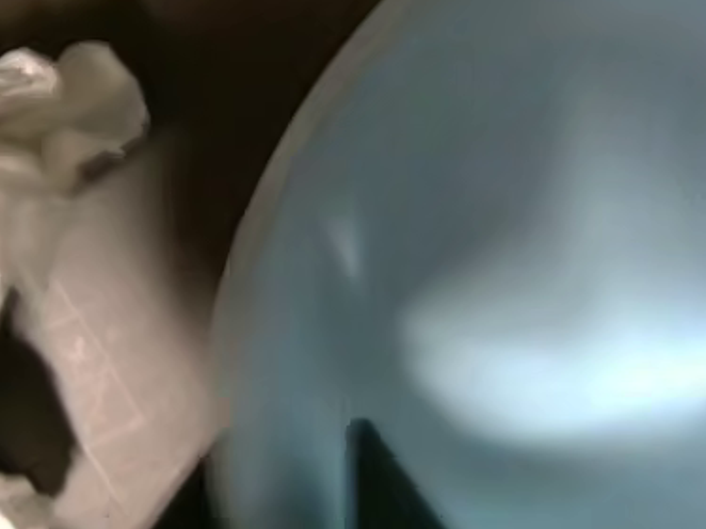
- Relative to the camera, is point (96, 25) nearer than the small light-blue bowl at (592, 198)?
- Yes
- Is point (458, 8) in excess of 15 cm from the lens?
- No
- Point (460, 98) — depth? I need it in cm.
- 10.4 cm
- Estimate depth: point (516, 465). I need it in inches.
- 5.1 in
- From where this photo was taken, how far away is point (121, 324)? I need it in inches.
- 4.2 in
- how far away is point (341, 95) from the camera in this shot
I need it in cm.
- 10.1 cm
